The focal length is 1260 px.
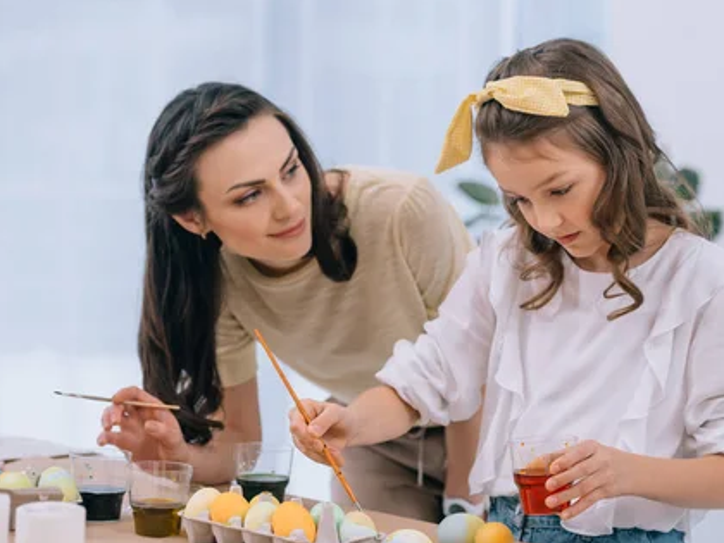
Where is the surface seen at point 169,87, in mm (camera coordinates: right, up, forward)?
(-698, 670, 4570)

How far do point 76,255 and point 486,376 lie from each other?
263 centimetres

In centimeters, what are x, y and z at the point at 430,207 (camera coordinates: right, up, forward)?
(14, 13, 257)

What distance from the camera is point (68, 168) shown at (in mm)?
4422

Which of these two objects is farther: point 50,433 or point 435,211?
point 50,433

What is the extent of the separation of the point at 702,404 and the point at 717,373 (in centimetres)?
6

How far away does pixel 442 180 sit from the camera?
519cm

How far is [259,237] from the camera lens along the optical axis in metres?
2.41

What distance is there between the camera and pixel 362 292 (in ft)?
8.56

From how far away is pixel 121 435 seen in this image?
2254mm

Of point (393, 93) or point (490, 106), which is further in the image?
point (393, 93)

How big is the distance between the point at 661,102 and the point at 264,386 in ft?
5.98

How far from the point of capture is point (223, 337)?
8.74 feet

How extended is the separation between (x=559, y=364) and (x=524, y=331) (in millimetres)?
105

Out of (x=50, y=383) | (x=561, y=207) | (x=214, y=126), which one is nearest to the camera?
(x=561, y=207)

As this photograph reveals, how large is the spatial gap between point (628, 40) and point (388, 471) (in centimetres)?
226

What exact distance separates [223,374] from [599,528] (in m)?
1.03

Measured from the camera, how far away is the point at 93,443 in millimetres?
4622

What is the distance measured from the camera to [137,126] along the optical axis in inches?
178

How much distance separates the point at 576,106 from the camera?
189 centimetres

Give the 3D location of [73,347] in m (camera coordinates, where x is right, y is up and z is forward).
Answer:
(-1.02, -0.27, 4.46)

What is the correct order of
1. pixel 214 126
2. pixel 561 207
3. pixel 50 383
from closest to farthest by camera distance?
pixel 561 207 → pixel 214 126 → pixel 50 383

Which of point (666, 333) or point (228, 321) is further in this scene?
point (228, 321)
